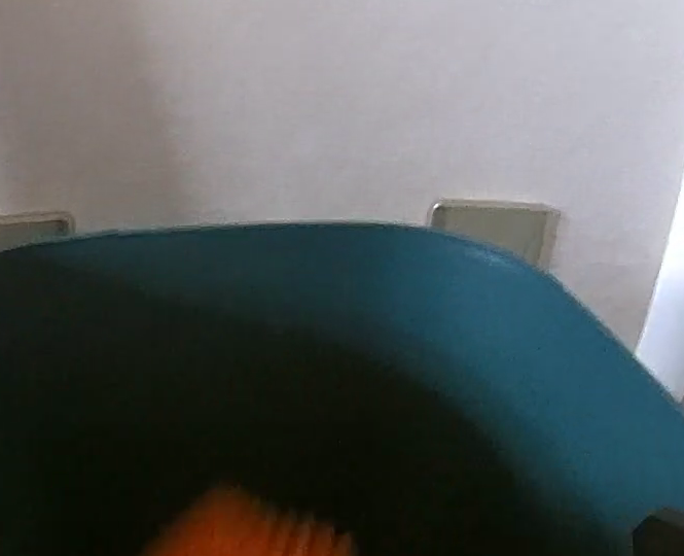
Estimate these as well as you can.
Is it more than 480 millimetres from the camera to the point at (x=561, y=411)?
No
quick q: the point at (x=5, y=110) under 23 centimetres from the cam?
No
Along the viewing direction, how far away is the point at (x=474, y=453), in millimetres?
About 283 millimetres from the camera.
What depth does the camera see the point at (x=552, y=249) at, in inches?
About 18.6 inches from the camera.
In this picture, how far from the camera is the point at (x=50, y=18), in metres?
0.339 metres from the camera.
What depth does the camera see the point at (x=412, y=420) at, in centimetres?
Its depth is about 29.9 centimetres.
